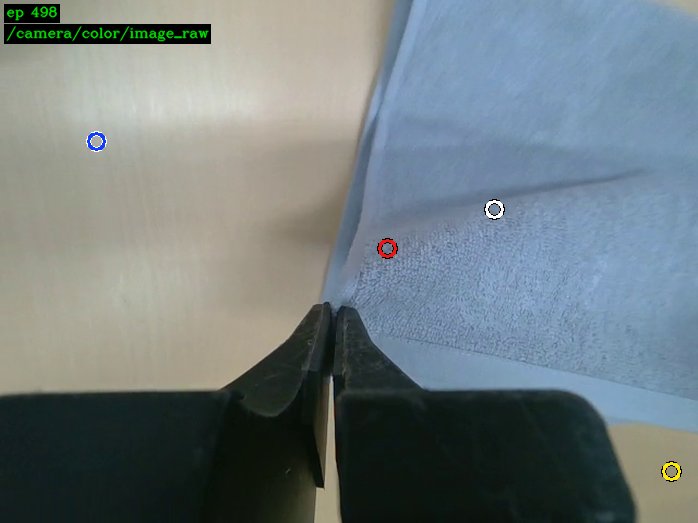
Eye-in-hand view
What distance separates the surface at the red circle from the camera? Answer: 190 mm.
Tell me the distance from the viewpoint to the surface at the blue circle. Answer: 202 mm.
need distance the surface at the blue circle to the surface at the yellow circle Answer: 460 mm.
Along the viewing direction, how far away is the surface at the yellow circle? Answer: 339 mm.
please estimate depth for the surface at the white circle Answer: 197 mm.
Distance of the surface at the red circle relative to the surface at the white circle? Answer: 54 mm.
